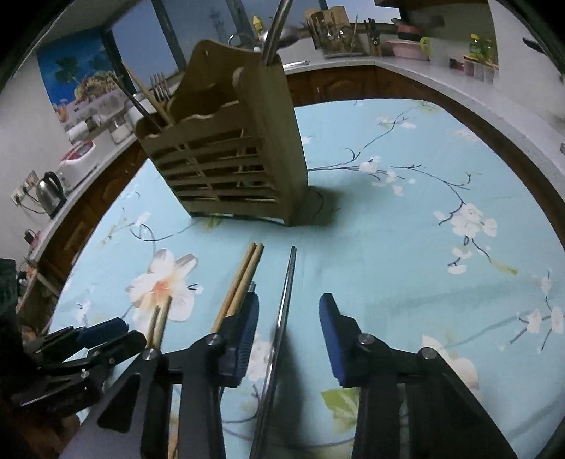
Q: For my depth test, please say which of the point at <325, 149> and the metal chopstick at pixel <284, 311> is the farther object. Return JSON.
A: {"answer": "point at <325, 149>"}
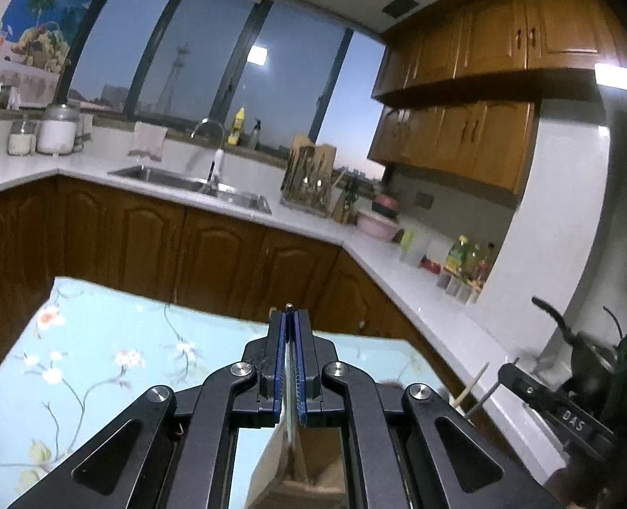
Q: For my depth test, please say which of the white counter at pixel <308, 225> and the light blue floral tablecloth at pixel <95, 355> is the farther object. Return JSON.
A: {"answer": "white counter"}
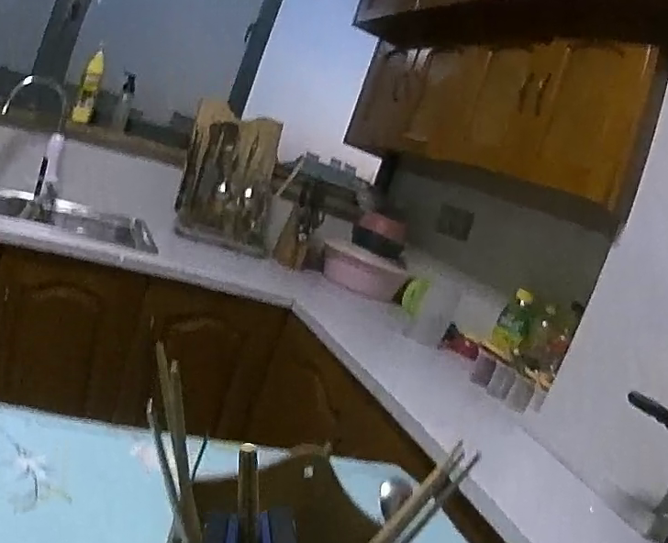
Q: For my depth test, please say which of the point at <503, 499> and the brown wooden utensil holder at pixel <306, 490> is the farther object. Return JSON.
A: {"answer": "point at <503, 499>"}
